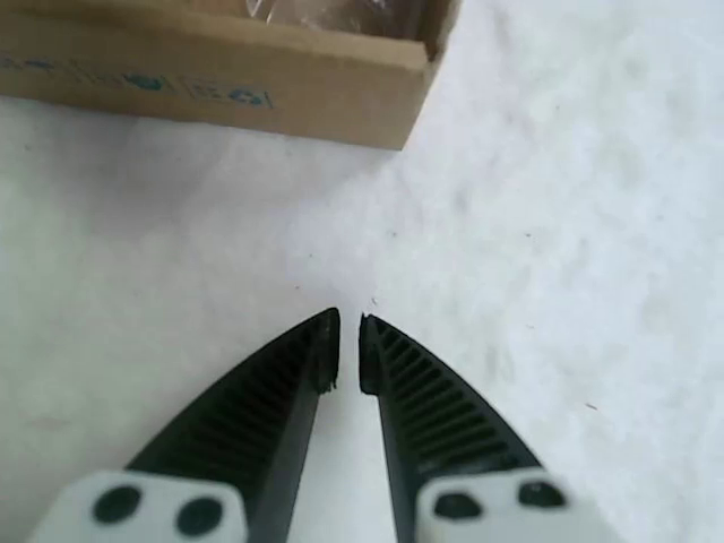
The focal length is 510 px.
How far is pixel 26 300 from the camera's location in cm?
14.6

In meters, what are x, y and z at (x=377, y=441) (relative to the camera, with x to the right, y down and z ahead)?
(0.001, 0.048, 0.144)

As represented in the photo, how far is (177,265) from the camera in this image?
0.15m

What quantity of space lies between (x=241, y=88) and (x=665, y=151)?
0.12 metres

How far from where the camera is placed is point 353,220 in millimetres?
148

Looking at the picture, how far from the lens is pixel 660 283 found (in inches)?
5.75

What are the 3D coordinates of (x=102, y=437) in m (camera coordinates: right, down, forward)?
(-0.075, 0.046, 0.142)

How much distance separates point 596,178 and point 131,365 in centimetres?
14.3

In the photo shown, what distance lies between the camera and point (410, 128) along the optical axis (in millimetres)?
131

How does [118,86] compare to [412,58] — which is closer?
[412,58]

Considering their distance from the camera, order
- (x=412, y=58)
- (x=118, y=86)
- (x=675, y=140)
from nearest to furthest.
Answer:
(x=412, y=58)
(x=118, y=86)
(x=675, y=140)

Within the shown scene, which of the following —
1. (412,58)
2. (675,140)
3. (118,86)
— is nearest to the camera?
(412,58)

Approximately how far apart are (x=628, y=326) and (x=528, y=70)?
0.08 m

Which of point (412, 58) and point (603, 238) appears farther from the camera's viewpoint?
point (603, 238)

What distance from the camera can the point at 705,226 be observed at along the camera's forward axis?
0.15 meters

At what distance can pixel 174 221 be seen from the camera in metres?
0.15

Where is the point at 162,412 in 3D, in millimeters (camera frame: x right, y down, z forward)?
(-59, 39, 144)

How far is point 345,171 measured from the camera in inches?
5.85

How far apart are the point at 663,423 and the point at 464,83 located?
0.11 m

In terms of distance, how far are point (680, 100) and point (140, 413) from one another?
0.18 metres

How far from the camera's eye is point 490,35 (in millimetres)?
151

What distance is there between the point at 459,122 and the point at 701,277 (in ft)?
0.27
